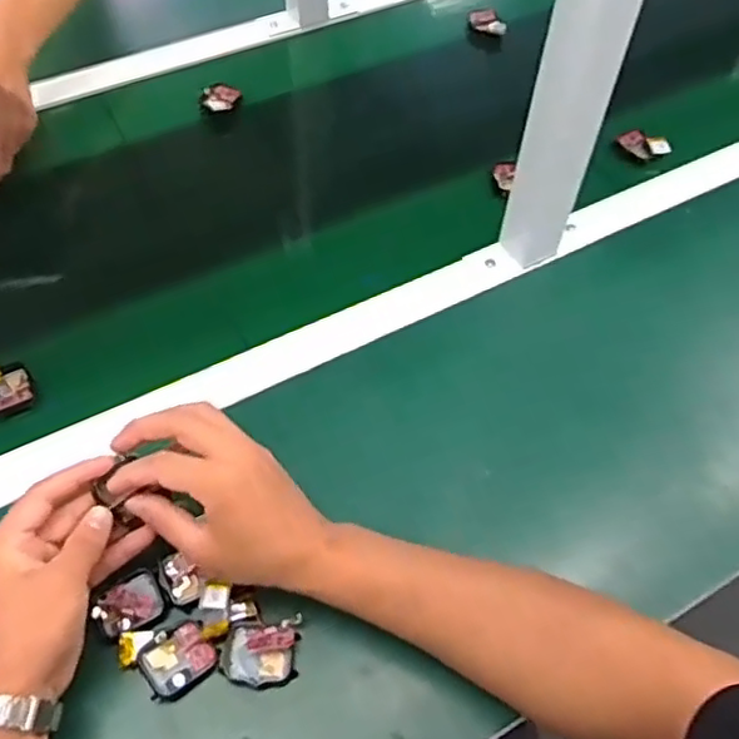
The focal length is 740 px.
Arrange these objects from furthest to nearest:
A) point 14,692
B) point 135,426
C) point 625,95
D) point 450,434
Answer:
point 625,95 → point 450,434 → point 135,426 → point 14,692

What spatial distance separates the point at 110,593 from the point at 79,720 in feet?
0.248

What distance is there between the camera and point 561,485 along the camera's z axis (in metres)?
0.573

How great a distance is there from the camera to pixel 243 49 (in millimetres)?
870

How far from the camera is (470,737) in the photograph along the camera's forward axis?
0.446 metres

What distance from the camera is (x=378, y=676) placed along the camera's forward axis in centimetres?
46.6

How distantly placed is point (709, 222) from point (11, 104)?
0.646m

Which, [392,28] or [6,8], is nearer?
[6,8]

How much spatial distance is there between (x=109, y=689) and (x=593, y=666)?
288 mm

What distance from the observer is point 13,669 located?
1.312 feet

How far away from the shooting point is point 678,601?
1.707 feet

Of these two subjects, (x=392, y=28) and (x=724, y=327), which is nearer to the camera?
(x=724, y=327)

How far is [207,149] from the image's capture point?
0.891 m

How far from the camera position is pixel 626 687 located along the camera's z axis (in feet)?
1.307

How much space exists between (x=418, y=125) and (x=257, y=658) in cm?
70.6

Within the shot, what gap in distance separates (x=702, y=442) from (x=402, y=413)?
232 millimetres

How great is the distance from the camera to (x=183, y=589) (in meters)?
0.491

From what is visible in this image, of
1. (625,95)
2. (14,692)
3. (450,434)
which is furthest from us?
(625,95)

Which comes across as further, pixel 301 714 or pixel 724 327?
pixel 724 327

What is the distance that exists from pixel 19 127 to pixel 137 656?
490 mm

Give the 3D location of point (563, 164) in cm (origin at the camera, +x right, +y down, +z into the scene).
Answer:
(15.2, -16.1, 58.1)

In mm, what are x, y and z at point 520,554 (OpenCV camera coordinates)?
(118, 145, 580)

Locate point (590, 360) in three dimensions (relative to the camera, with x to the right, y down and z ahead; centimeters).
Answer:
(18.1, -0.8, 60.4)
